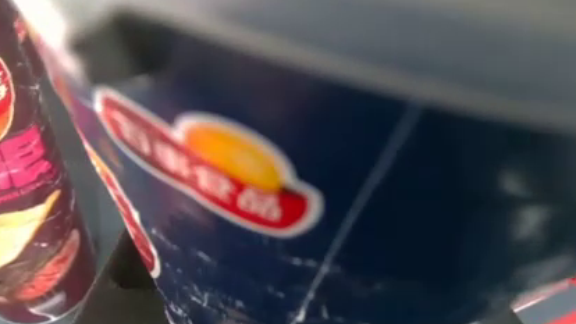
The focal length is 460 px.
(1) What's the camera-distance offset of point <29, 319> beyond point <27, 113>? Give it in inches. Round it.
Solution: 3 inches.
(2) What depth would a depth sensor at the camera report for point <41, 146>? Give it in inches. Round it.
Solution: Approximately 7 inches.
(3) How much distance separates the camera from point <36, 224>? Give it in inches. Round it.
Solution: About 7 inches from the camera.
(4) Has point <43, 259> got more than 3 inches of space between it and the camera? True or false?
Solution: True.
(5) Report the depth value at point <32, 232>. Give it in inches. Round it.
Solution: Depth: 7 inches.
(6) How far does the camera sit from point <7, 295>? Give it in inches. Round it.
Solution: The depth is 8 inches.
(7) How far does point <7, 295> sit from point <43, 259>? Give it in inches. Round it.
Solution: Around 1 inch.
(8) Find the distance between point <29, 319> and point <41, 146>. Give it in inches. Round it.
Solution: Around 4 inches.
